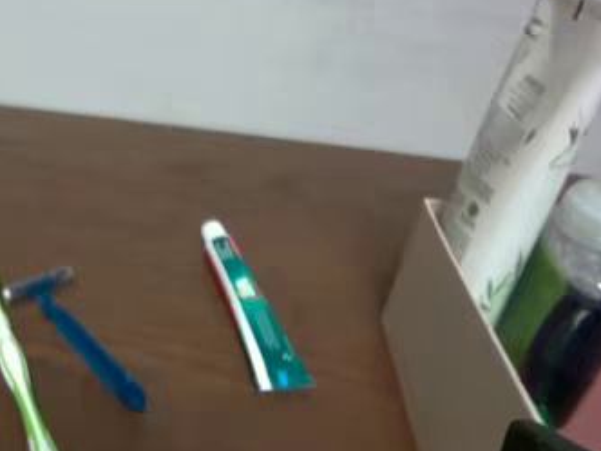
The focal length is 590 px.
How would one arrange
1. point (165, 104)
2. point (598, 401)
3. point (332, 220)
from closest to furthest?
point (598, 401), point (332, 220), point (165, 104)

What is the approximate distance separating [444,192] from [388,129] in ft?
0.307

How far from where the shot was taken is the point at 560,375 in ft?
1.053

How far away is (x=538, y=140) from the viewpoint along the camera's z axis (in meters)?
0.279

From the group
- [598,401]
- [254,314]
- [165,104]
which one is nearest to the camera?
[254,314]

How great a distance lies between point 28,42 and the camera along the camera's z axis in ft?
1.790

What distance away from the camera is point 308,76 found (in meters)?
0.591

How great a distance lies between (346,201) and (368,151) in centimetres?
12.2

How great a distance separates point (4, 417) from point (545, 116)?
11.33 inches

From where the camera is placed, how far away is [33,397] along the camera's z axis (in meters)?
0.275

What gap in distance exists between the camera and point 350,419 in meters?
0.319

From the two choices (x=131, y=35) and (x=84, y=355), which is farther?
(x=131, y=35)

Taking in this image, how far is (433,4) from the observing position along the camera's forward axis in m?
0.565

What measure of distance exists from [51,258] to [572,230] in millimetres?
309

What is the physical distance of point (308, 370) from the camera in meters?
0.343

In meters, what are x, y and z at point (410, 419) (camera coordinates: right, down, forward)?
(0.058, 0.105, 0.327)

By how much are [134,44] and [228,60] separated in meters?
0.093

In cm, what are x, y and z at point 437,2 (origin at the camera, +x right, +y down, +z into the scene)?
(12.0, -20.2, 56.5)

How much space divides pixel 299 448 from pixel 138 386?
0.088 m

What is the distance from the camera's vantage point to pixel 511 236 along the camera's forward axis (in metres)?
0.302

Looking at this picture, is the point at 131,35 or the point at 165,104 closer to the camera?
the point at 131,35

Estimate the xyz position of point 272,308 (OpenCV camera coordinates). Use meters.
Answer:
(-0.020, 0.054, 0.384)

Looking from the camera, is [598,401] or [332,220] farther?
[332,220]
